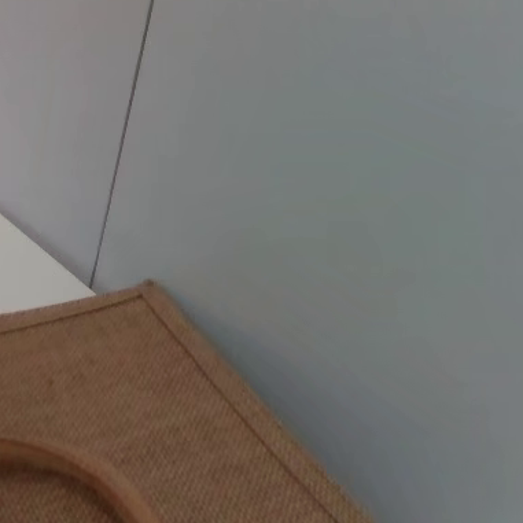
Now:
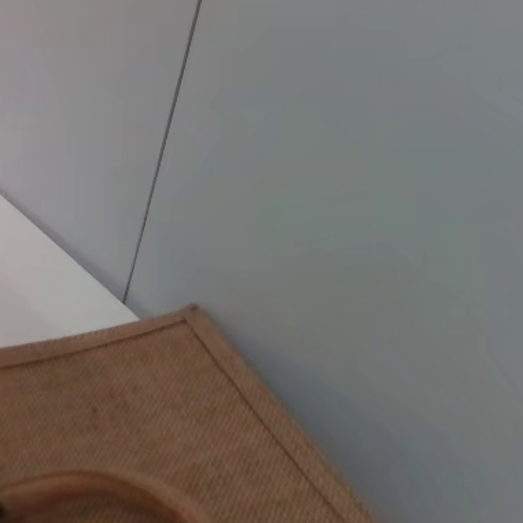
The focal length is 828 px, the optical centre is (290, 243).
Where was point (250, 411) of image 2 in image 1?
[207, 381]
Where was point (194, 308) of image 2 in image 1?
[150, 283]
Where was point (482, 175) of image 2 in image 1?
[431, 139]
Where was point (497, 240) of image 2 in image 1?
[446, 203]
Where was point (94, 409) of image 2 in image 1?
[50, 381]
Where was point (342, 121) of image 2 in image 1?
[295, 91]
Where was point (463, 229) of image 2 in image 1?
[413, 194]
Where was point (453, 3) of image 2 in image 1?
out of view
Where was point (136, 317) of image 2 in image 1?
[93, 294]
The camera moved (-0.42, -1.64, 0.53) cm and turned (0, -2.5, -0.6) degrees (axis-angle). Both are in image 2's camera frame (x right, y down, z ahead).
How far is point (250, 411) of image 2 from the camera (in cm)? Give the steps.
Match in image 1: (207, 381)
Lens distortion: small
Without the rotation = (207, 381) rotated by (0, 2.5, 0.6) degrees = (242, 380)
Shift in y = 380 - 411 = -31 px
Pixels from centre = 380 - 243 = 137 px
Depth = (focal length * move down - pixels from centre * move ahead) / shift = (828 * (-1.64) - 137 * 0.53) / (-31) = (-1357.92 - 72.61) / (-31) = -1430.53 / (-31) = 46.1 cm
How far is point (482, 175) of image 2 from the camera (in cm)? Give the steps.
Match in image 1: (431, 139)
Lens distortion: small
Without the rotation = (431, 139) rotated by (0, 2.5, 0.6) degrees = (470, 140)
Shift in y = 140 - 175 = -35 px
Pixels from centre = 140 - 243 = -103 px
Depth = (focal length * move down - pixels from centre * move ahead) / shift = (828 * (-1.64) - (-103) * 0.53) / (-35) = (-1357.92 - (-54.59)) / (-35) = -1303.33 / (-35) = 37.2 cm
